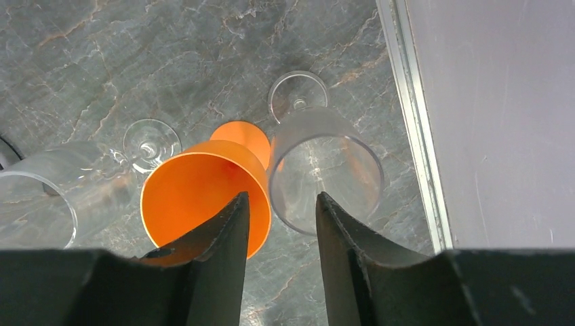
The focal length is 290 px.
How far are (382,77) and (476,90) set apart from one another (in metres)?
0.093

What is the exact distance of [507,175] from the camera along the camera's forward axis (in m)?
0.264

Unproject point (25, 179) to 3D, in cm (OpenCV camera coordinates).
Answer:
(-15.2, 0.9, 17.0)

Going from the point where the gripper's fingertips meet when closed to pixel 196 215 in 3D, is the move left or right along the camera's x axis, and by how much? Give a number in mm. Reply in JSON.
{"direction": "left", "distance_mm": 68}

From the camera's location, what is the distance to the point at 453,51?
11.03 inches

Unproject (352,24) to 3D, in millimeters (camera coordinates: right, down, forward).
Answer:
(71, -148, 309)

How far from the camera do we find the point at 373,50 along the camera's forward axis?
317 millimetres

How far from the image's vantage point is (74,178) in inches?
7.02

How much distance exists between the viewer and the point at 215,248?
7.8cm

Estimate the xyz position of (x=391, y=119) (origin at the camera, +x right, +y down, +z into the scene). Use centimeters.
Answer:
(12.2, -5.2, 33.9)

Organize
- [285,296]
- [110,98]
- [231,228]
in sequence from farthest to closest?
1. [285,296]
2. [110,98]
3. [231,228]

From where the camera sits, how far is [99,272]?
0.033 metres

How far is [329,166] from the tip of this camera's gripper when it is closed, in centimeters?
20.8

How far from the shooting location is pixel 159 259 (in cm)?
6.8

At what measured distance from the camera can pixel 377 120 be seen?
1.112 ft

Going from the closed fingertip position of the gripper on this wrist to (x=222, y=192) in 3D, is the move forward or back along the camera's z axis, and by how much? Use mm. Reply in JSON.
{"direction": "forward", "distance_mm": 116}

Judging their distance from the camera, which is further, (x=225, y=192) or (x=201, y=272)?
(x=225, y=192)

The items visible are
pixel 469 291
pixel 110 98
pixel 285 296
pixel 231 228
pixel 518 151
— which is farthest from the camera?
pixel 285 296

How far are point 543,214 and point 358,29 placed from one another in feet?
0.782

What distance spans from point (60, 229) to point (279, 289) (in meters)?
0.287

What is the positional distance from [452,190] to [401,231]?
8.2 centimetres

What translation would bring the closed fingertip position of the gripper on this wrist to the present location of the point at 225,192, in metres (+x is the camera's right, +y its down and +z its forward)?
(-0.053, 0.009, 0.117)

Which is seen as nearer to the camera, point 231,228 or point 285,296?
point 231,228

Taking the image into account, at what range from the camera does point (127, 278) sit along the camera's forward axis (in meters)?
0.039

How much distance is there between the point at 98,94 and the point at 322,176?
0.271 meters

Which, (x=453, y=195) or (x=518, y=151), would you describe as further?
(x=453, y=195)

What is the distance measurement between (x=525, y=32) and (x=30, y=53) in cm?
45.1
